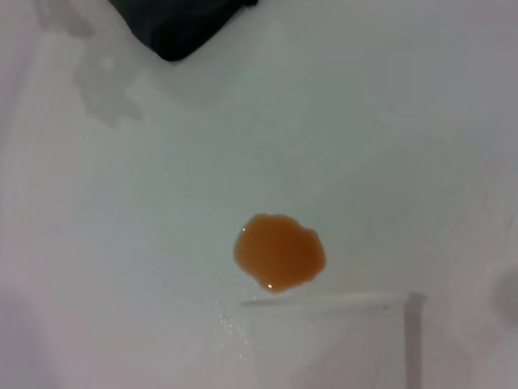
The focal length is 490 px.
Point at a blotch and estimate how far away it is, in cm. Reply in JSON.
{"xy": [278, 251], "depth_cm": 26.3}
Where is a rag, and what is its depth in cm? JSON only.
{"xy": [182, 23], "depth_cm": 28.6}
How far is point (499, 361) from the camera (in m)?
0.235
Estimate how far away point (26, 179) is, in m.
0.303
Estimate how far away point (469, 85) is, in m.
0.271
